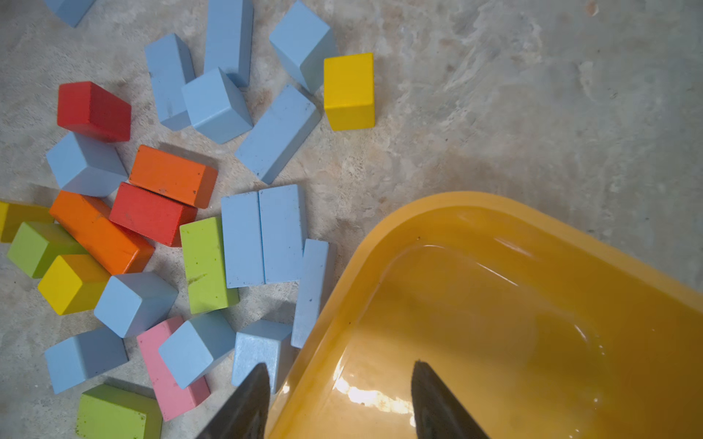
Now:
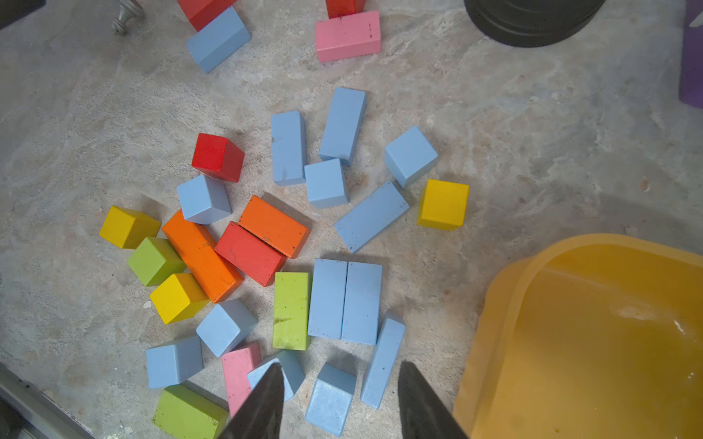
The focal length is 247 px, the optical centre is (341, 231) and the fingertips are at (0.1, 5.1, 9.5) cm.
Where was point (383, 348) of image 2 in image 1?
[305, 274]
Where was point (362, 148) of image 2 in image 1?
[258, 61]
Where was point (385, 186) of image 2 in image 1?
[285, 91]
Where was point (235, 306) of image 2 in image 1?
[143, 277]
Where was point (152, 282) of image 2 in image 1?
[38, 272]
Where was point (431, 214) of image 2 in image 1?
[333, 100]
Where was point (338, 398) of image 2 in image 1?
[264, 350]
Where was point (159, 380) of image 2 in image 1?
[63, 382]
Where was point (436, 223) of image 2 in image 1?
[345, 113]
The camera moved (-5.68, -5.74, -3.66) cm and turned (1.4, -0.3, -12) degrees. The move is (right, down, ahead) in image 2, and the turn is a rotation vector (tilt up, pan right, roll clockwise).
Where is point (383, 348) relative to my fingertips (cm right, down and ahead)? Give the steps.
Match in image 1: (305, 274)
Lens distortion: small
Without the rotation = (305, 274) rotated by (-1.4, 0.3, 12) degrees = (297, 272)
Shift in x = 297 - 383 = -86 px
Pixels from centre = 297 - 341 = -44 px
Depth = (focal length * move right - pixels from centre * move ahead) / shift = (247 * (-5.68) - (-44) * (-3.66)) / (-86) = (-1402.96 - 161.04) / (-86) = -1564 / (-86) = 18.2 cm
Right of the camera ~ 3.1 cm
Down from the camera ~ 8.0 cm
Offset = (right, down, depth) - fingertips = (3.1, 8.0, 18.2) - (0.1, 5.1, 9.5) = (3.0, 2.9, 8.7) cm
Would the fingertips close on that exact spot? no
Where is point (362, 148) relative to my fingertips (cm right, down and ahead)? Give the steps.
Match in image 1: (258, 61)
Lens distortion: small
Without the rotation = (258, 61) rotated by (-1.4, 0.3, 12) degrees = (297, 57)
Shift in y = 57 - 148 = -91 px
Pixels from centre = 57 - 231 = -174 px
Depth = (focal length * move down - pixels from centre * move ahead) / shift = (247 * (-5.74) - (-174) * (-3.66)) / (-91) = (-1417.78 - 636.84) / (-91) = -2054.62 / (-91) = 22.6 cm
Right of the camera ~ 1.9 cm
Down from the camera ~ -7.1 cm
Offset = (right, down, depth) - fingertips = (1.9, -7.1, 22.6) - (0.1, 5.1, 9.5) = (1.8, -12.2, 13.1) cm
Would the fingertips close on that exact spot? no
